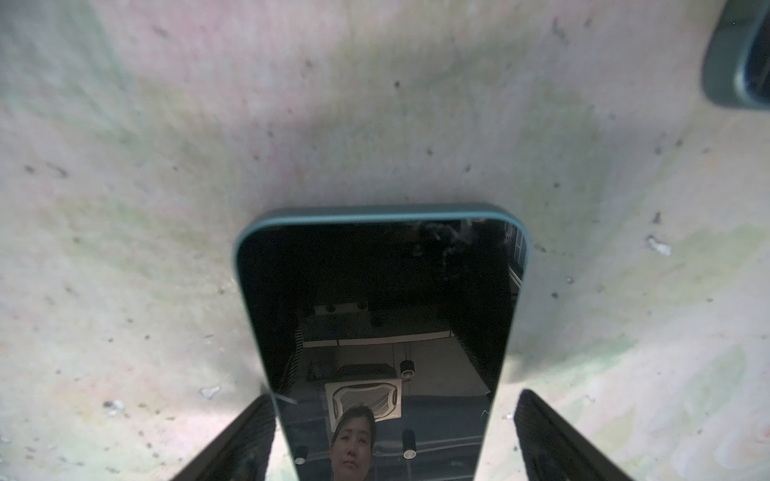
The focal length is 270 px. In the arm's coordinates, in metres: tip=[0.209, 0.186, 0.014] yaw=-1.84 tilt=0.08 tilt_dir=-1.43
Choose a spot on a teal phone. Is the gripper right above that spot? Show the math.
Teal phone: pixel (383, 300)
Spot straight below the gripper: (390, 403)
Gap right in the picture ≈ -0.001 m
Gap up in the picture ≈ 0.042 m
Picture right, in the arm's axes = (cos(yaw), sin(yaw)) = (cos(-1.84), sin(-1.84)) = (-0.266, -0.964)
Picture up, in the arm's axes = (-sin(yaw), cos(yaw)) = (0.964, -0.266)
Move = gap right * picture right + gap up * picture up = -0.001 * (-0.266, -0.964) + 0.042 * (0.964, -0.266) = (0.041, -0.010) m
Target = tip + move = (0.209, 0.186) + (0.041, -0.010) = (0.250, 0.176) m
Length of the move = sqrt(0.041^2 + (-0.010)^2) = 0.042 m
Lined up (within 0.02 m)? 0.042 >= 0.02, so no
